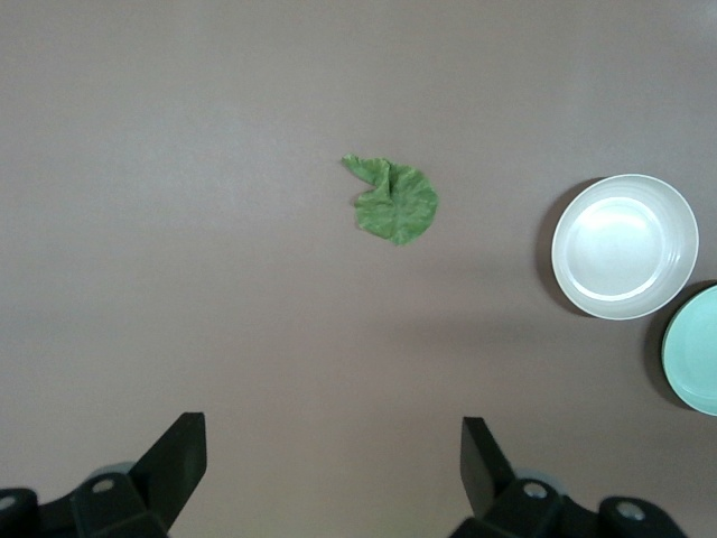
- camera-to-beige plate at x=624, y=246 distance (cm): 60
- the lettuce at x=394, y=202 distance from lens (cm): 60
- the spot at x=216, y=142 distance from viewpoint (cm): 59
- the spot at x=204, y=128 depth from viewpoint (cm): 59
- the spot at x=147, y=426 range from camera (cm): 65
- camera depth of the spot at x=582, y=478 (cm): 65
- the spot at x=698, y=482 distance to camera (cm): 65
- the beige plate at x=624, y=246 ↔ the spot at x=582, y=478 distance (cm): 35
